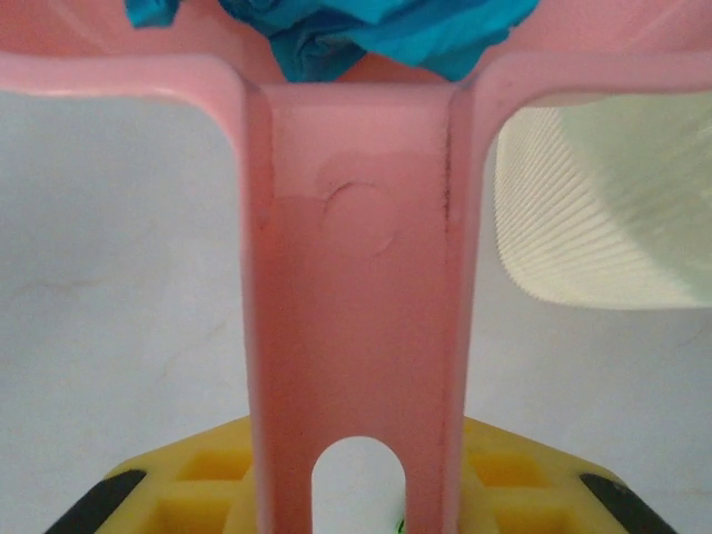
Checking the pink dustpan located at 356,279 against the cream ribbed waste bin located at 601,213, the one with less depth is the pink dustpan.
The distance from the camera to the spot at 394,468 is 36.8cm.
From the camera's viewpoint, the farther of the spot at 681,185 and the spot at 628,246 is the spot at 628,246.
